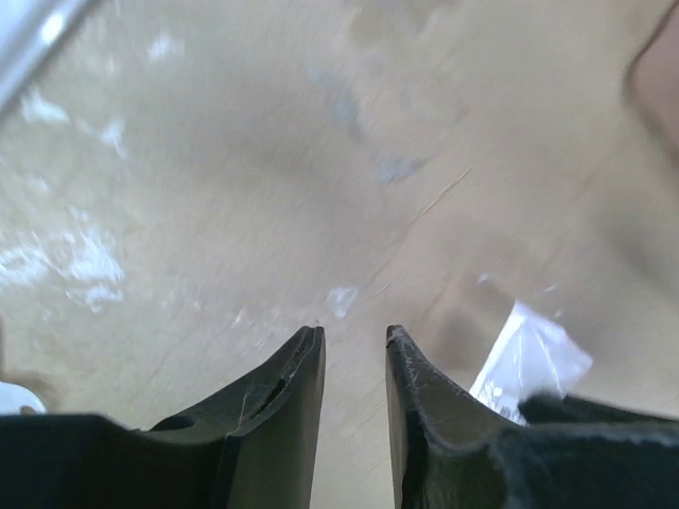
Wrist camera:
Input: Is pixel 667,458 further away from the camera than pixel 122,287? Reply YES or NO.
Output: NO
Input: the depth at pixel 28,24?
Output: 159 millimeters
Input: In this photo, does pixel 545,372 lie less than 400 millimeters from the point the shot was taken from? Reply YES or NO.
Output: YES
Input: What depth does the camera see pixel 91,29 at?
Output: 169 millimeters
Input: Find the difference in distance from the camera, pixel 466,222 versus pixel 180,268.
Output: 37 millimeters
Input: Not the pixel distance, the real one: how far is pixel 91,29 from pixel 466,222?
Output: 183 millimeters
